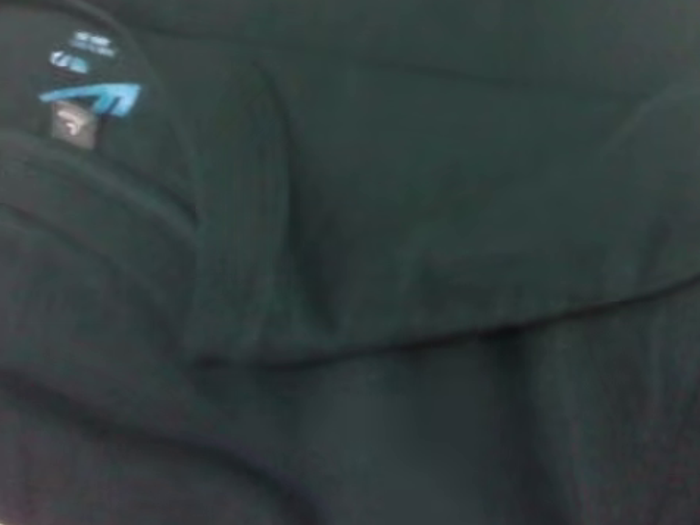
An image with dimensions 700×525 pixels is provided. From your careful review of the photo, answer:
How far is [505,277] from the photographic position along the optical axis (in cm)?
23.9

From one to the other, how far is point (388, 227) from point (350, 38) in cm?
6.6

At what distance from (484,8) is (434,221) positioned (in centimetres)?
6.9

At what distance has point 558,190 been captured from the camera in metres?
0.246

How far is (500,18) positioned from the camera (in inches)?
10.49

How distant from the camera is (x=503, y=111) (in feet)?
0.849

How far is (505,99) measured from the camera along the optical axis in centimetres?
26.0

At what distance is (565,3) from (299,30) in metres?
0.086

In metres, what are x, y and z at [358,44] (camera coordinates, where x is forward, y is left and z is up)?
(0.282, -0.003, 0.069)

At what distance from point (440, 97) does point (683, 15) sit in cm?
7.2

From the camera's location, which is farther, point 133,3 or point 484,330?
point 133,3

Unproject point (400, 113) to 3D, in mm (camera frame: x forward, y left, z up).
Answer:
(270, -15, 45)

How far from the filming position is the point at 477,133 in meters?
0.260

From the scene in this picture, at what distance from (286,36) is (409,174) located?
0.226ft

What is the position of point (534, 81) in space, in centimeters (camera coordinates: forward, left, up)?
(25.8, -5.4, 5.3)

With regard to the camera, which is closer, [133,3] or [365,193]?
[365,193]

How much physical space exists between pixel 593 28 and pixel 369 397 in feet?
0.407

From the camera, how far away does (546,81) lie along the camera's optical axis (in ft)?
0.841

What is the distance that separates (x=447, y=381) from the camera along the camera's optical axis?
0.236 m

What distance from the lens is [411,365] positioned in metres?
0.240
